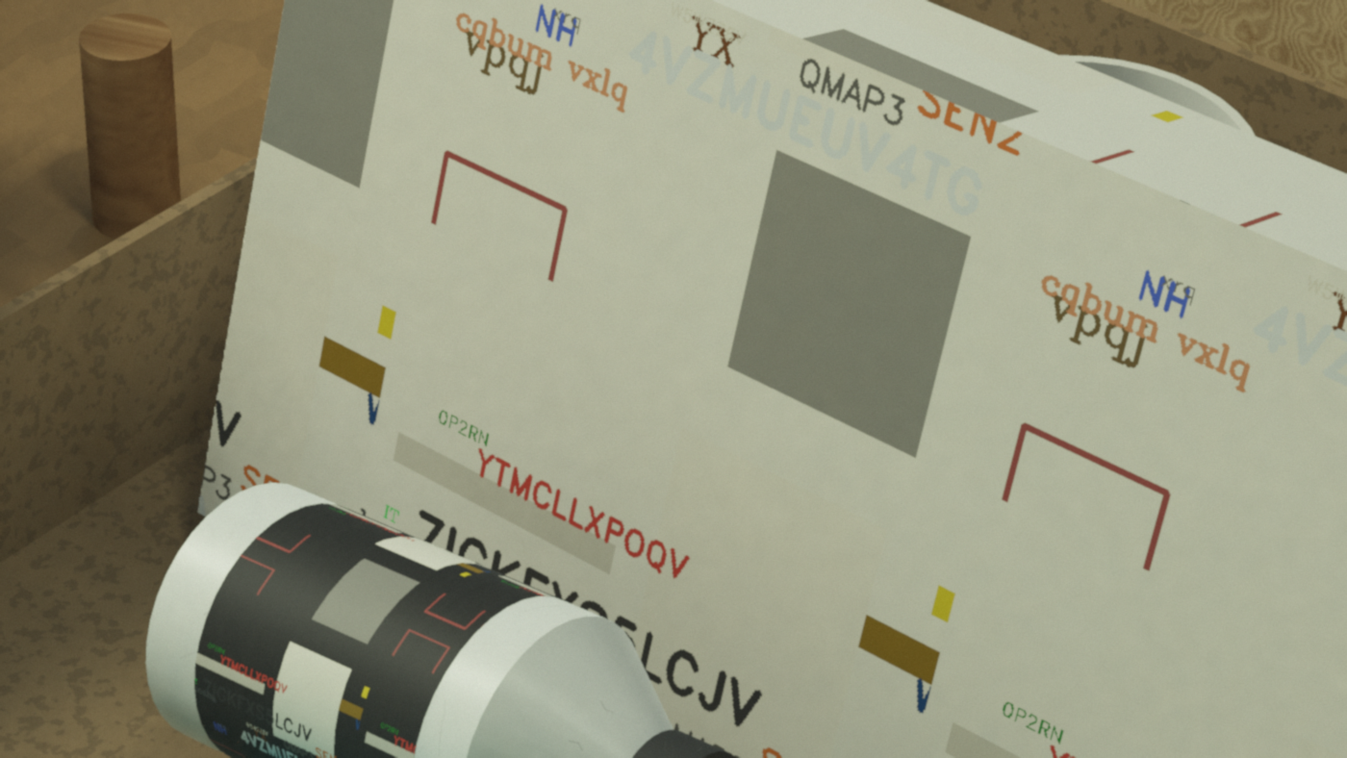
As far as I can tell, the cylinder near (x=129, y=120) is one hundred nine centimetres from the camera.
As far as I can tell, the spot at pixel (x=116, y=462) is one hundred one centimetres from the camera.
As far as I can tell, the spot at pixel (x=1275, y=636) is eighty centimetres from the camera.
As far as I can tell, the spot at pixel (x=89, y=582) is ninety-eight centimetres from the camera.
As far as I can tell, the spot at pixel (x=1013, y=367) is eighty-two centimetres from the camera.
As far as I can tell, the spot at pixel (x=345, y=230) is ninety-three centimetres from the camera.
